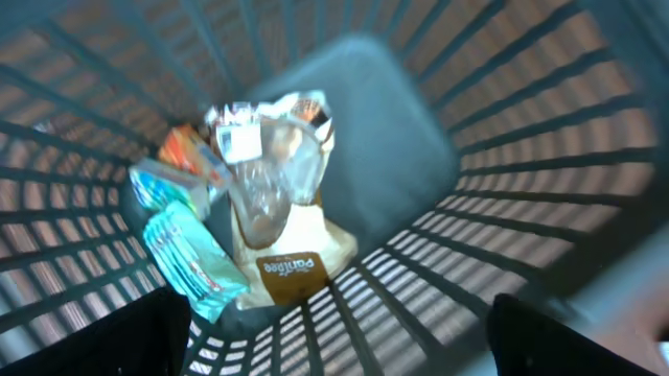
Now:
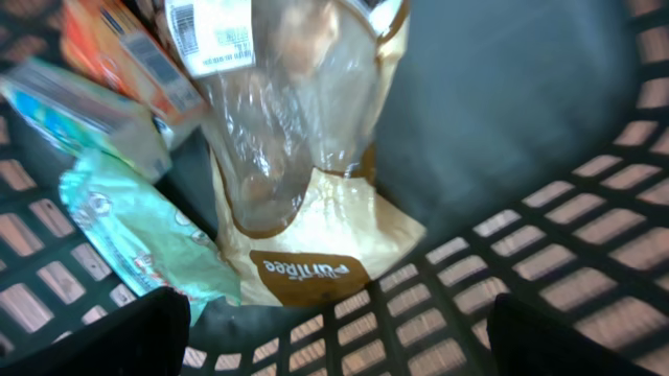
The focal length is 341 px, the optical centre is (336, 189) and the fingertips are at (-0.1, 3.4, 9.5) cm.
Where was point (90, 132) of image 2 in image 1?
[179, 189]
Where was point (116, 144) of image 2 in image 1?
[191, 195]
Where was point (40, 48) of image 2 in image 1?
[147, 154]
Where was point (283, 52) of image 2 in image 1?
[275, 150]
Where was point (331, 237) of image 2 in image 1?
[302, 240]
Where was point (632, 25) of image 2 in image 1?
[448, 132]
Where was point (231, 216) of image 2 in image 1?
[243, 242]
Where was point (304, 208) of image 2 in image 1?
[287, 226]
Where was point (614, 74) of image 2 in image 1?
[448, 155]
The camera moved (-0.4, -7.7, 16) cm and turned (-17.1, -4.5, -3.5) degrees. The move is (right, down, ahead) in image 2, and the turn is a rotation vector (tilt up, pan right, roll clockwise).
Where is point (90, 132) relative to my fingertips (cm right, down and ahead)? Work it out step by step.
Match in image 1: (179, 189)
Lens distortion: small
Corrected for the turn = (179, 189) rotated by (17.1, 4.5, 3.5) degrees = (207, 77)
Parallax in x = 207 − 90 = 117 px
Pixels from centre = 207 − 336 = -129 px
Depth = (focal length × move right − pixels from centre × move ahead) / parallax = (341 × (-0.4) − (-129) × 16) / 117 = (-136.4 − (-2064)) / 117 = 1927.6 / 117 = 16.5 cm
Right of the camera ≈ -12.1 cm
Down from the camera ≈ -2.8 cm
Offset = (right, down, depth) − fingertips = (-12.1, -2.8, 16.5) − (-0.1, 3.4, 9.5) = (-12.0, -6.2, 7.0) cm
Between the fingers? no
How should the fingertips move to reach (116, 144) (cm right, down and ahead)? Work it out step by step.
Match in image 1: (191, 195)
Lens distortion: small
Corrected for the turn = (191, 195) rotated by (17.1, 4.5, 3.5) degrees = (219, 84)
Parallax in x = 219 − 116 = 103 px
Pixels from centre = 219 − 336 = -117 px
Depth = (focal length × move right − pixels from centre × move ahead) / parallax = (341 × (-0.4) − (-117) × 16) / 103 = (-136.4 − (-1872)) / 103 = 1735.6 / 103 = 16.9 cm
Right of the camera ≈ -11.1 cm
Down from the camera ≈ -2.2 cm
Offset = (right, down, depth) − fingertips = (-11.1, -2.2, 16.9) − (-0.1, 3.4, 9.5) = (-11.0, -5.6, 7.4) cm
Between the fingers? no
